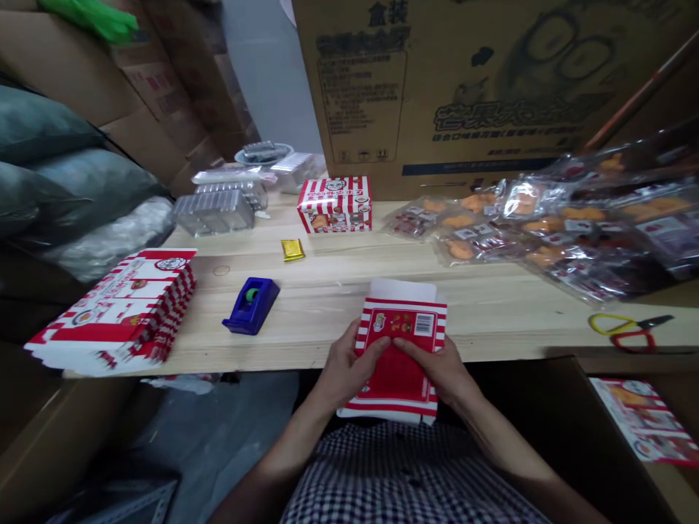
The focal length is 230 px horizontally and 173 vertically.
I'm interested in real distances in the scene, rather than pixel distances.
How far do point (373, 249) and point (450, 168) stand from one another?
404 mm

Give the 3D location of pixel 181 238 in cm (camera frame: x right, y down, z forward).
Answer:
(-54.9, -10.0, 73.5)

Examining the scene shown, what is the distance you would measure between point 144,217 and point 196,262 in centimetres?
46.8

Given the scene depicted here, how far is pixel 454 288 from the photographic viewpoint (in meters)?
0.548

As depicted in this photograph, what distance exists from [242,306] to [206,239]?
411 mm

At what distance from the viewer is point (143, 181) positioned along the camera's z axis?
0.849 meters

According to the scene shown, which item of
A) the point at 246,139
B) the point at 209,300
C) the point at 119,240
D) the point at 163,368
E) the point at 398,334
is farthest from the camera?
the point at 246,139

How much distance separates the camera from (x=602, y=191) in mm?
599

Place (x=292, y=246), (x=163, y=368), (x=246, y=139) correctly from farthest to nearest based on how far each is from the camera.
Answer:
1. (x=246, y=139)
2. (x=292, y=246)
3. (x=163, y=368)

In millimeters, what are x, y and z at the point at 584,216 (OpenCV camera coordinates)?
(569, -147, 566)

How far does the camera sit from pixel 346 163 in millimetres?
678

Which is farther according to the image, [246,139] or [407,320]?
[246,139]

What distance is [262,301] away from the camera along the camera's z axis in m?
0.502

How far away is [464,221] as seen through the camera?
65.3 cm

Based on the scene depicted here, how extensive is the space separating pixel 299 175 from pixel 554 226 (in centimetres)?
81.6

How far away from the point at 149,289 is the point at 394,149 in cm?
72.9

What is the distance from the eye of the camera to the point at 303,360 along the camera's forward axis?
44.4 cm

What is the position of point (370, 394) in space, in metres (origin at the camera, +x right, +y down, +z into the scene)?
(0.029, 0.244, 0.320)

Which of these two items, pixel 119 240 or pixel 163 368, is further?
pixel 119 240

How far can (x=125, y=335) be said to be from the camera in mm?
359

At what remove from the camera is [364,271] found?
1.968ft

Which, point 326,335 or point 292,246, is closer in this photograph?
point 326,335

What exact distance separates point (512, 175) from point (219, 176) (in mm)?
914
